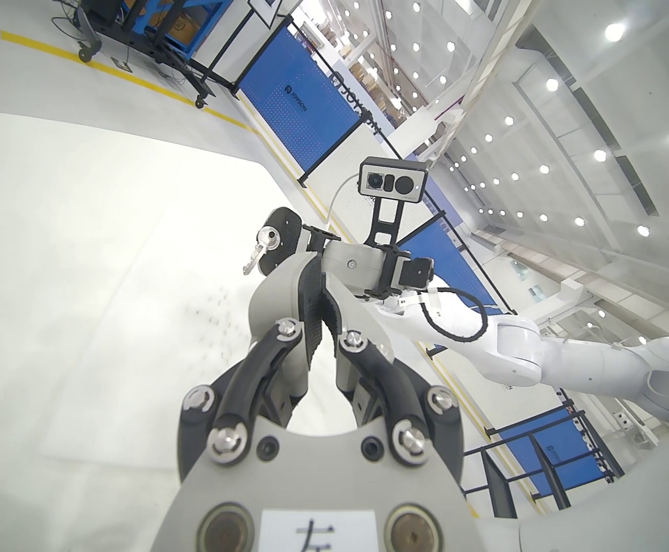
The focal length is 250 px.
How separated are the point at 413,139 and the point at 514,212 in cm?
320.7

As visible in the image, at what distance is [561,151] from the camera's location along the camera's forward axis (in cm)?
401.9

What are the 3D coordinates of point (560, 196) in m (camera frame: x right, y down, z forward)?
(4.621, -1.565, 4.616)

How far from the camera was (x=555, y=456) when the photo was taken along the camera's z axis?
289.5 centimetres

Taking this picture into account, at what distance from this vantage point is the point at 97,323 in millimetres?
214

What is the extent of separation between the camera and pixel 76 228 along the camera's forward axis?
238mm

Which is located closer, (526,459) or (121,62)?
(121,62)

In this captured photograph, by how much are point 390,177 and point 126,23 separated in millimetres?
2695

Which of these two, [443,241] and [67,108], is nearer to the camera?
[67,108]

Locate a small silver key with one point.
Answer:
(262, 246)

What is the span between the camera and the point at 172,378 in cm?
23.9

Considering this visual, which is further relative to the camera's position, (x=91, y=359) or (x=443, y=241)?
(x=443, y=241)

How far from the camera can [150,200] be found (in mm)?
333

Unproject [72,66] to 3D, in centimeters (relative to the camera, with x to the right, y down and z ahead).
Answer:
(-141.6, -117.5, 121.3)

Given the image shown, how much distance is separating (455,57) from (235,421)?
628.7 cm

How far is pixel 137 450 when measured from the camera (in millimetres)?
189

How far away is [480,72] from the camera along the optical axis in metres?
3.797

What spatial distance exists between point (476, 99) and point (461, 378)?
16.832 ft
